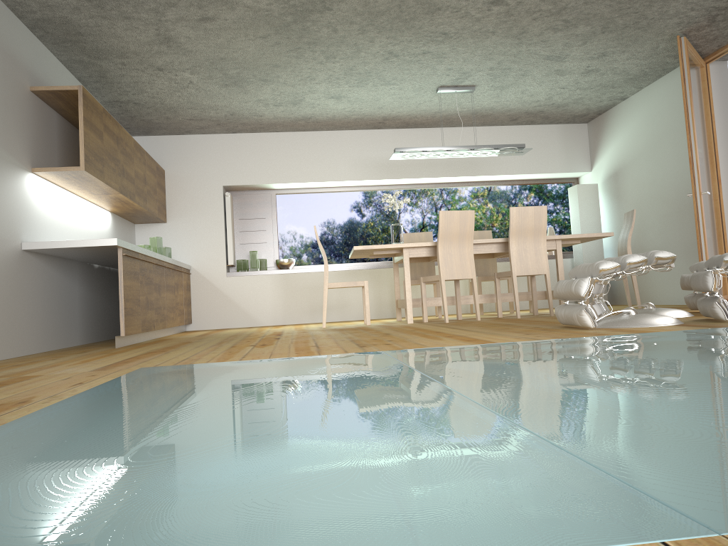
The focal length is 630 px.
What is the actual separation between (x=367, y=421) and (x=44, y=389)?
1.47 meters

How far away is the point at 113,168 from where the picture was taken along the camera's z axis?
18.2 ft

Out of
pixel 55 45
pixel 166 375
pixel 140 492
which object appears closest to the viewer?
pixel 140 492

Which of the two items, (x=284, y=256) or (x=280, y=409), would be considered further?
(x=284, y=256)

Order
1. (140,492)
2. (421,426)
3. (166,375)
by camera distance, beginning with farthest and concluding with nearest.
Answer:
1. (166,375)
2. (421,426)
3. (140,492)

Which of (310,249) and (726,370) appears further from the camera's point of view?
(310,249)

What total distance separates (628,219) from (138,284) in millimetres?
4923

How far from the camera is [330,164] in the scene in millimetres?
8088

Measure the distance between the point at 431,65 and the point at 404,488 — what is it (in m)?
5.65

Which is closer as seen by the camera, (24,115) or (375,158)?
(24,115)

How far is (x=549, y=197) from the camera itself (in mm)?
8831

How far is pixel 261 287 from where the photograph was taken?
7.87 metres

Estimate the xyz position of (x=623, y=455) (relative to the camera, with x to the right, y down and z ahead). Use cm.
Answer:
(38, 29, 91)

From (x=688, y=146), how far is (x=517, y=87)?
1967mm

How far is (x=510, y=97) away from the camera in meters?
7.19

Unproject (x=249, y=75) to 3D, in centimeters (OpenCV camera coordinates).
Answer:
(-109, -171, 600)

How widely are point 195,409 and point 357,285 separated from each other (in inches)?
184

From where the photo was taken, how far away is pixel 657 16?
5238 mm

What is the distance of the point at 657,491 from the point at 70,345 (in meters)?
5.42

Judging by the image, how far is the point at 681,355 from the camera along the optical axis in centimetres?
212

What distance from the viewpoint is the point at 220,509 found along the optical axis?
0.78 m

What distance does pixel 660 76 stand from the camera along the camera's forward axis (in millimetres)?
6759

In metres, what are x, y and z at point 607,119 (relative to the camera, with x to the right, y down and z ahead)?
(3.09, -1.70, 7.98)
